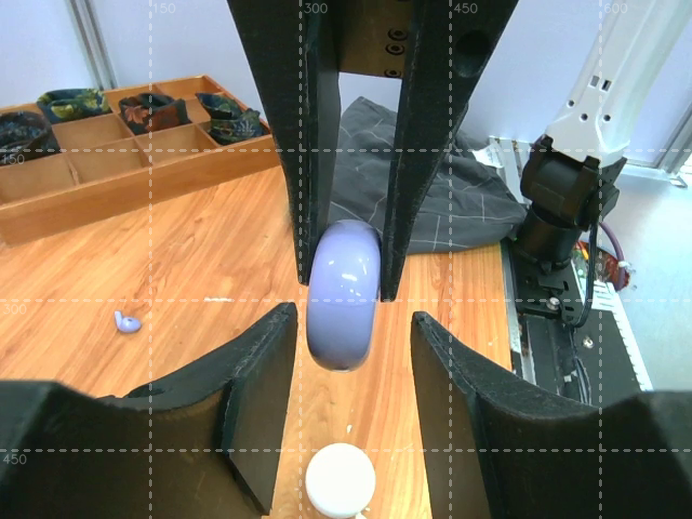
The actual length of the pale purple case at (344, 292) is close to 4.6 centimeters.
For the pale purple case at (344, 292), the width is 2.0 centimeters.
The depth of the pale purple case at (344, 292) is 11.8 centimeters.
